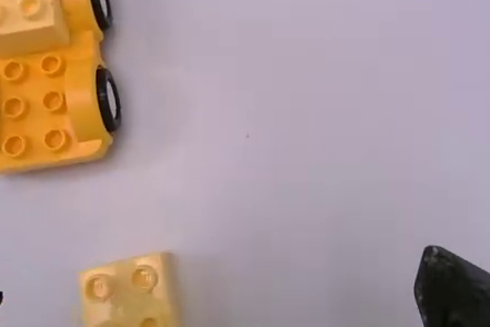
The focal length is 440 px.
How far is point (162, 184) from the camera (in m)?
0.18
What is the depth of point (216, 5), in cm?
20.7
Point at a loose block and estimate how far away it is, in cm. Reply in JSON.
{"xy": [132, 321], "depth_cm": 14.9}
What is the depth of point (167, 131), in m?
0.19
